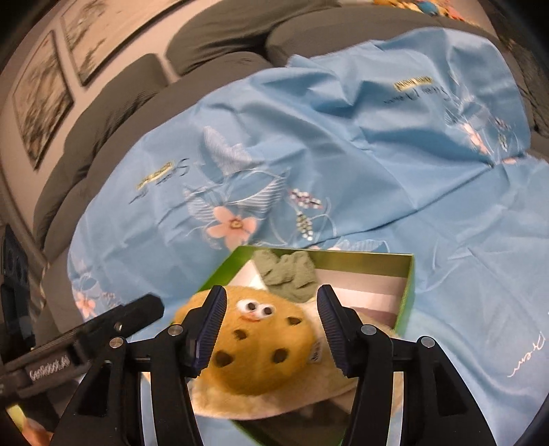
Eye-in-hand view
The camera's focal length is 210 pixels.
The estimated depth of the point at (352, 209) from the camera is thirty-four centimetres.
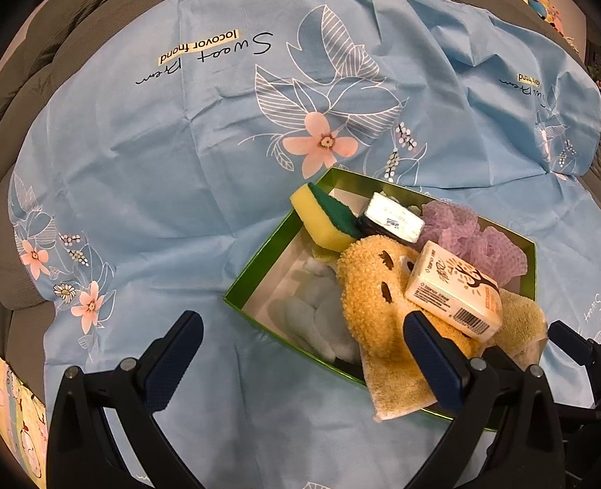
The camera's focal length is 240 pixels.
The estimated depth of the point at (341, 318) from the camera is seventeen centimetres.
